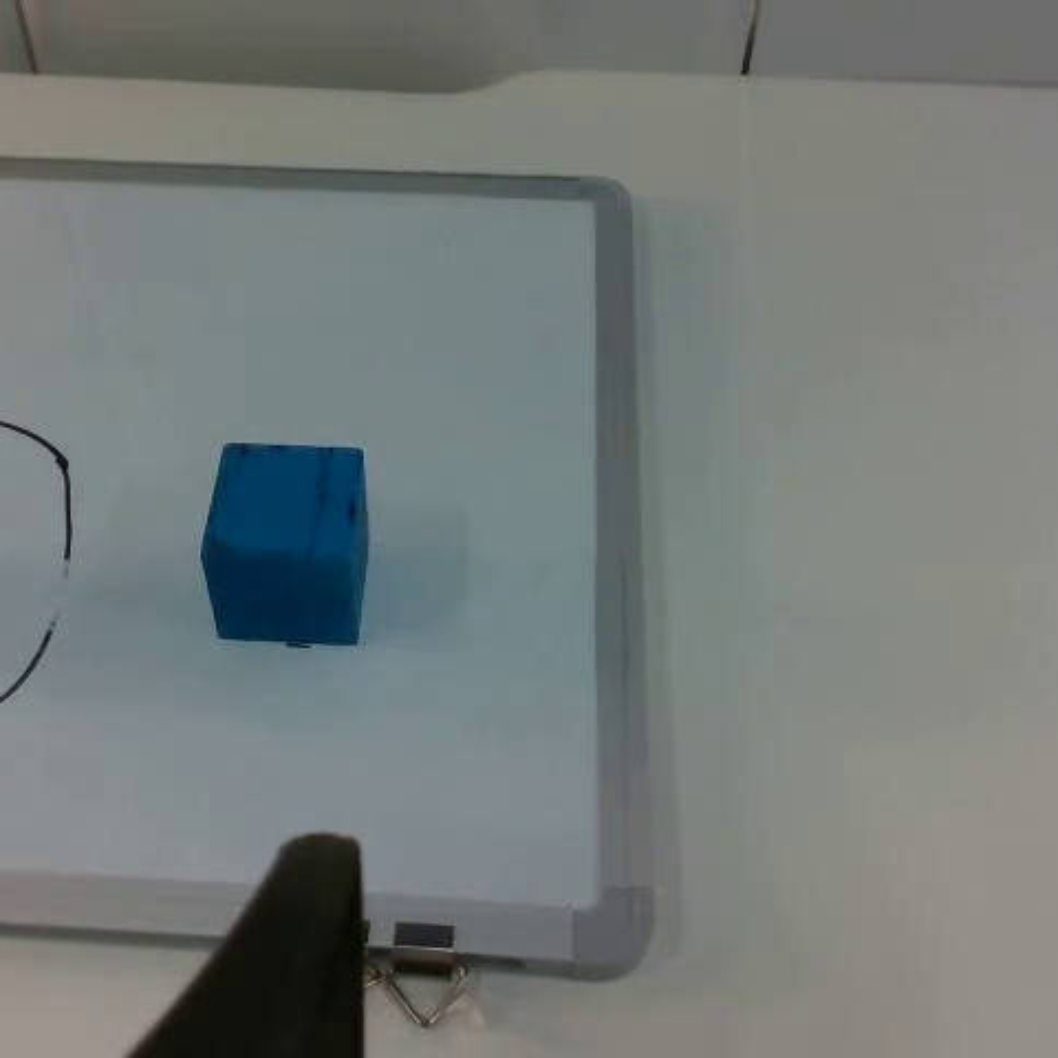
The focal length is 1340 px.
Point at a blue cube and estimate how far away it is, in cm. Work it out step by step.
Pixel: (287, 543)
Endpoints: (281, 641), (288, 445)
Apparent span = sqrt((288 - 281)**2 + (641 - 445)**2) = 196 px
Actual span ~ 6.9 cm
Distance from the camera = focal length * actual span / apparent span = 1340 * 6.9 / 196 = 47.2 cm
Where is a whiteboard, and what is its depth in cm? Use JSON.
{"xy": [607, 552], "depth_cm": 50.2}
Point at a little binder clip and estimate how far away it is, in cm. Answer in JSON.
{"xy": [426, 986], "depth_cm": 40.1}
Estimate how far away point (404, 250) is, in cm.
61.8
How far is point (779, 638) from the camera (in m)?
0.480
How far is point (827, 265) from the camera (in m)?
0.615
